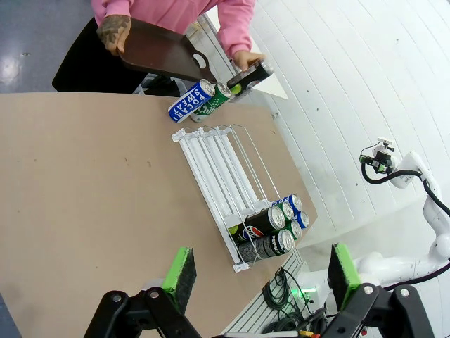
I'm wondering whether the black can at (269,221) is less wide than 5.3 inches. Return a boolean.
True
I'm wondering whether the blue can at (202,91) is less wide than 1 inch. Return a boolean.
False
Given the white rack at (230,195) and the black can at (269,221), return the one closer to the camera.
black can
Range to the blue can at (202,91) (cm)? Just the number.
59.9
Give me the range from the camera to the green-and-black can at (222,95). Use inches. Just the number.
25.6
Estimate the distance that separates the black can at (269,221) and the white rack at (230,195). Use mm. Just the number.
180
